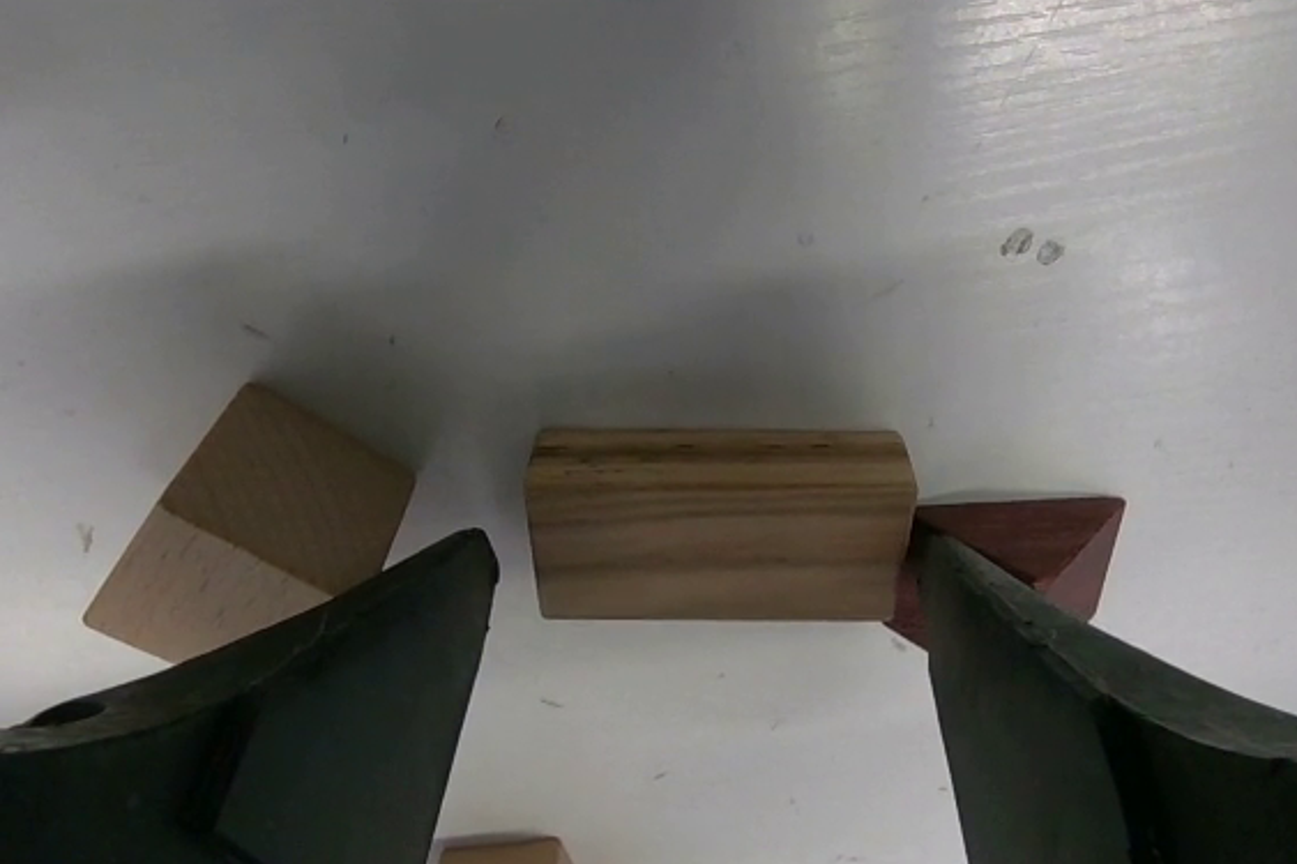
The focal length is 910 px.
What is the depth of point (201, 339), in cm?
13.5
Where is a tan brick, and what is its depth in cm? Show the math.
Position in the image: (719, 521)
Edge pixels: (528, 524), (911, 524)
Apparent size = 911 - 528 = 383 px
Physical size ~ 5.9 cm
Distance = focal length * physical size / apparent size = 910 * 5.9 / 383 = 14.0 cm
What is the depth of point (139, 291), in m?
0.130
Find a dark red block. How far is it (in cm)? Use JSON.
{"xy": [1028, 544], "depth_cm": 15.0}
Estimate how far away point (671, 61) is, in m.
0.114
